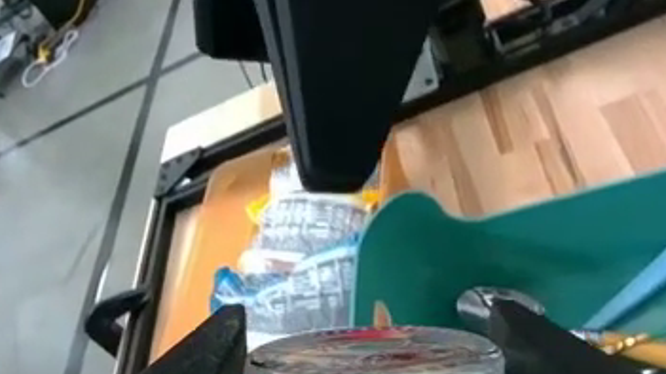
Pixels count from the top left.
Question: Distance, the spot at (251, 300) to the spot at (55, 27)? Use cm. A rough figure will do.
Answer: The distance is about 447 cm.

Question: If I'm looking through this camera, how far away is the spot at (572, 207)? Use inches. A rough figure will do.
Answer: About 15 in from the camera.

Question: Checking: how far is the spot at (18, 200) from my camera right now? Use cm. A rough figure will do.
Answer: That's 302 cm.

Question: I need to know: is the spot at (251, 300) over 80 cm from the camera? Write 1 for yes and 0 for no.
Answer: 0

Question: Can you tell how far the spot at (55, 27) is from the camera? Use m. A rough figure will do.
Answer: It's about 4.32 m away.

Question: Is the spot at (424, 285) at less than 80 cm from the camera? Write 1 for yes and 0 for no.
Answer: 1

